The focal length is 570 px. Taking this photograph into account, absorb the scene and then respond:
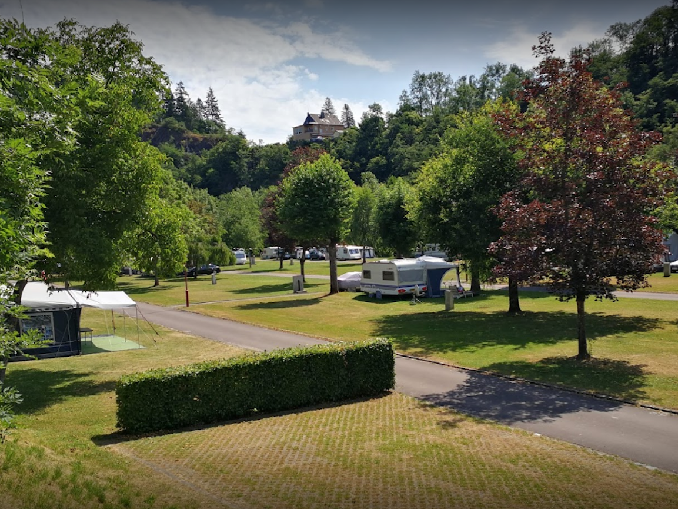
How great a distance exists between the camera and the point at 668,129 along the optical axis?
201 feet

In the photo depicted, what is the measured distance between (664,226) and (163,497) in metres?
29.0

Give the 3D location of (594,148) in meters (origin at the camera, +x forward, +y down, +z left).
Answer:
(16.49, -3.01, -7.28)

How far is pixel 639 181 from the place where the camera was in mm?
16253

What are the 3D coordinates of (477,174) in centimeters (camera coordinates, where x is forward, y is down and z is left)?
(2547, -354, -611)

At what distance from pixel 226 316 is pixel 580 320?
17.8 meters

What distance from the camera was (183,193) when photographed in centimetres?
3630

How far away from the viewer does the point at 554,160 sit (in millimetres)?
16977

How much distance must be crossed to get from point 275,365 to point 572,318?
1689cm

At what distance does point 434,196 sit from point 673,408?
15.7 metres

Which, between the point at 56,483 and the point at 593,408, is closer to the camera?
the point at 56,483

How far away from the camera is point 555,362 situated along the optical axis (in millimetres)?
17373

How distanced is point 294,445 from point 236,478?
1.90 metres

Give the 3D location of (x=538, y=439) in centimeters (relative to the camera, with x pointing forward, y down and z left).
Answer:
(1102, 353, -380)

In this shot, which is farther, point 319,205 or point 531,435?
point 319,205

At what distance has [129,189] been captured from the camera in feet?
51.0

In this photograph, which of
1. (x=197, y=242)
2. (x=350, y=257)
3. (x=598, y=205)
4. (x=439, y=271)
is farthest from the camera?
(x=350, y=257)

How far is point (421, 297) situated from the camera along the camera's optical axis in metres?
34.7

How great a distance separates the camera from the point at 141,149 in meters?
16.0

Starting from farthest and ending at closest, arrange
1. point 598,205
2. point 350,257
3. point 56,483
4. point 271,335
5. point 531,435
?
point 350,257
point 271,335
point 598,205
point 531,435
point 56,483

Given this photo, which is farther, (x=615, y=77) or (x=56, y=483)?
(x=615, y=77)

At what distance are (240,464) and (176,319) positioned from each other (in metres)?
21.3

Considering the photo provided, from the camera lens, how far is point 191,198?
4783 centimetres
